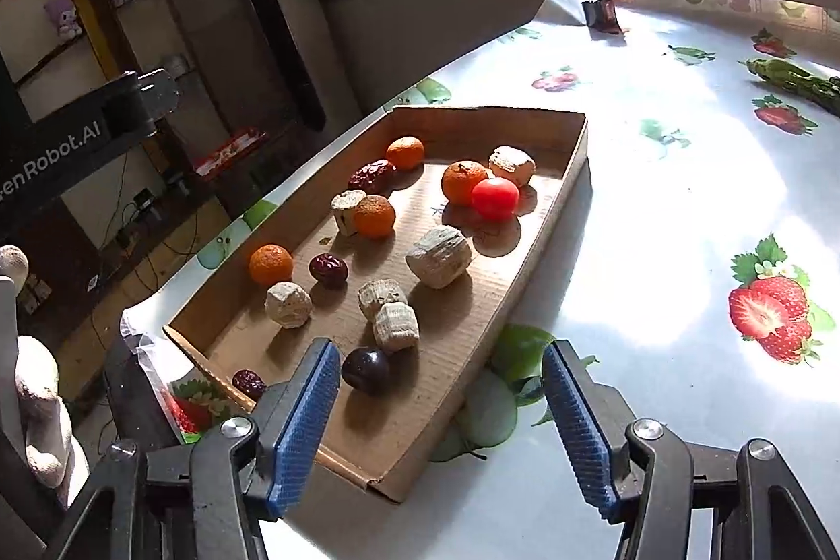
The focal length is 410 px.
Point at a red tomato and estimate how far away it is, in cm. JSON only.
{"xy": [496, 197], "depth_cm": 27.3}
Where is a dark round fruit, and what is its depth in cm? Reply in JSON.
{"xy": [364, 370], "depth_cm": 19.9}
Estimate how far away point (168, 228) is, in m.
1.420
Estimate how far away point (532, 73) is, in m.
0.491
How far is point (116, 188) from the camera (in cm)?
153.9
